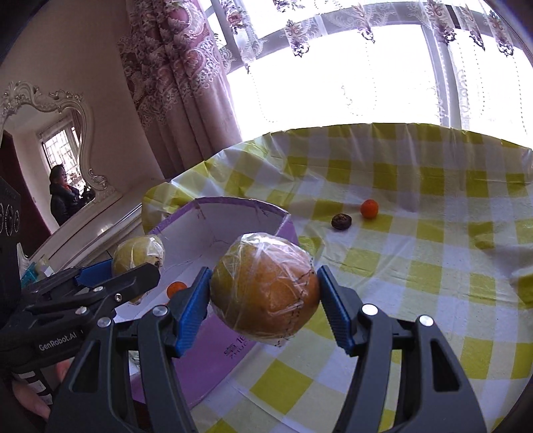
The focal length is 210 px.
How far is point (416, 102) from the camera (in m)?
0.373
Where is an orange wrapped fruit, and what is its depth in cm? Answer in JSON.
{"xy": [265, 286], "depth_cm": 9.3}
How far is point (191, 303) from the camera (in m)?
0.084
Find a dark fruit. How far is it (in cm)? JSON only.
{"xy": [340, 221], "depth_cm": 38.2}
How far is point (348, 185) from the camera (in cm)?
44.2
